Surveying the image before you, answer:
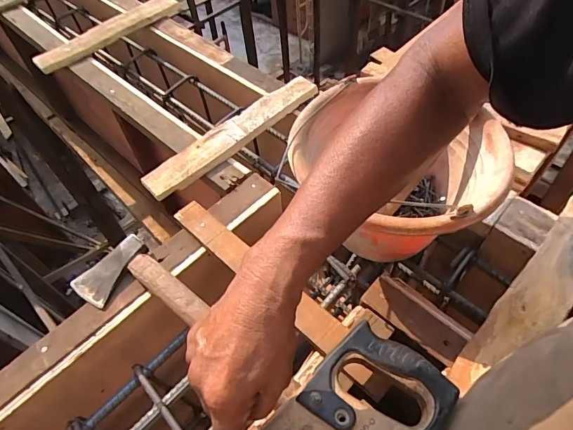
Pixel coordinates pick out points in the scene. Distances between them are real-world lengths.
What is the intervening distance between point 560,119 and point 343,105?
0.307 metres

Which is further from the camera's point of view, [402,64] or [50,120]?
[50,120]

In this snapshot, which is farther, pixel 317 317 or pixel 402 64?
pixel 317 317

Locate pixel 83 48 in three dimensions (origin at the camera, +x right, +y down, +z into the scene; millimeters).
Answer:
(-428, -350, 836)

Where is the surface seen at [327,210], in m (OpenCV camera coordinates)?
(0.031, -0.003, 0.303)

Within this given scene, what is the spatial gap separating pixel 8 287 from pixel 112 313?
78.71 inches

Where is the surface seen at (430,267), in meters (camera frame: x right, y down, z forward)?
(0.247, 0.090, 0.681)

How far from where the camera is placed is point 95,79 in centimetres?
77.6

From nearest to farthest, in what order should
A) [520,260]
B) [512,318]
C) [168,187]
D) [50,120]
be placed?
[512,318] → [520,260] → [168,187] → [50,120]

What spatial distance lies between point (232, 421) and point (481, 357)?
28.3 centimetres

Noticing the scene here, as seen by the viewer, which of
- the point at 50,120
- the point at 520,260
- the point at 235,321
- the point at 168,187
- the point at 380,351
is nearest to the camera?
the point at 235,321

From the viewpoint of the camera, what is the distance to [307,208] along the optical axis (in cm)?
30.8

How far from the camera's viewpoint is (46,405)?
0.473 m

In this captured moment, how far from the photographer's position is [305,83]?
28.15 inches

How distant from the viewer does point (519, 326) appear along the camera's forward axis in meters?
0.442

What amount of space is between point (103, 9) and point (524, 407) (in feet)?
3.811

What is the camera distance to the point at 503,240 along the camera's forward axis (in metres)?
0.532

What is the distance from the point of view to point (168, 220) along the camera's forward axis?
106.3cm

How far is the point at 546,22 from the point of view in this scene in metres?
0.217

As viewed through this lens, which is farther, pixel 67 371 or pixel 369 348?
pixel 67 371

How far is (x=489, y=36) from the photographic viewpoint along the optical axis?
246 millimetres

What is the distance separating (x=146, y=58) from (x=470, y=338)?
2.814 feet

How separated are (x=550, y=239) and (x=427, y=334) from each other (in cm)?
20.7
